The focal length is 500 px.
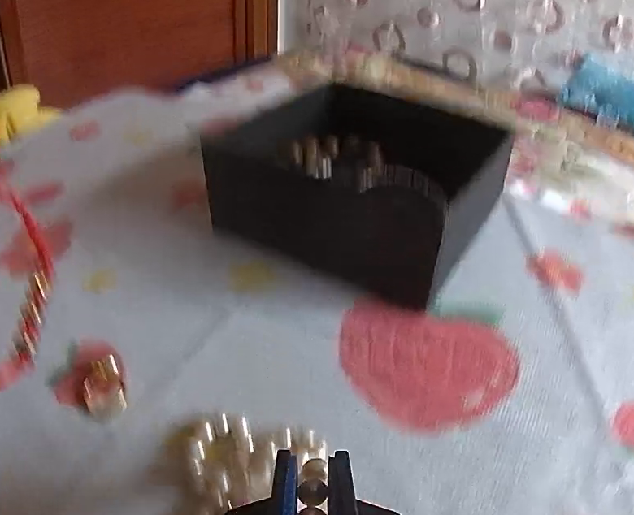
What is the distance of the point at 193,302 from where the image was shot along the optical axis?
0.751 ft

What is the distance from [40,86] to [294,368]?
3.096 feet

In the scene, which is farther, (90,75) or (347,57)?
(347,57)

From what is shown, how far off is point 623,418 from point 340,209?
0.509ft

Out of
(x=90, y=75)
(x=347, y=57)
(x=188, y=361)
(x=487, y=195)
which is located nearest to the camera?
(x=188, y=361)

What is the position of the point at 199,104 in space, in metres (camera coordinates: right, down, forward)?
(-0.106, -0.144, 0.440)

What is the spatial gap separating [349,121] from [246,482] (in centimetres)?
24.2

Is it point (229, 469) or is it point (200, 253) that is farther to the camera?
point (200, 253)

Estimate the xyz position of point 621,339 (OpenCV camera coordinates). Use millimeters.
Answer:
(154, 35, 218)

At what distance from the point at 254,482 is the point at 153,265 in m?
0.138

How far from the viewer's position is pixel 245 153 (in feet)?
0.751

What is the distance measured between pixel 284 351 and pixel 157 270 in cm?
8.6

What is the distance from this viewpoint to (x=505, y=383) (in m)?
0.195

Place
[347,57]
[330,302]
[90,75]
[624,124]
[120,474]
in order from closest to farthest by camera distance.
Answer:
[120,474]
[330,302]
[90,75]
[347,57]
[624,124]

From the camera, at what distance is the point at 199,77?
3.865 ft

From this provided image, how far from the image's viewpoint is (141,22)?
1027 mm

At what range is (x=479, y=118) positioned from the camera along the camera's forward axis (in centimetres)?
28.0

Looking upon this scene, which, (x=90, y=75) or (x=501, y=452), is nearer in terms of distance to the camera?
(x=501, y=452)

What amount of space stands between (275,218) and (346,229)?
4.0cm

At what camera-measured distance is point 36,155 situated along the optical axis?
0.373 m

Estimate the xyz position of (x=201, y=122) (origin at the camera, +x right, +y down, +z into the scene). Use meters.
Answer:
(-0.095, -0.116, 0.403)

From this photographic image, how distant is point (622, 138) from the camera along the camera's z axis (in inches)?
45.03

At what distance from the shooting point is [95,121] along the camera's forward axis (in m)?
0.424
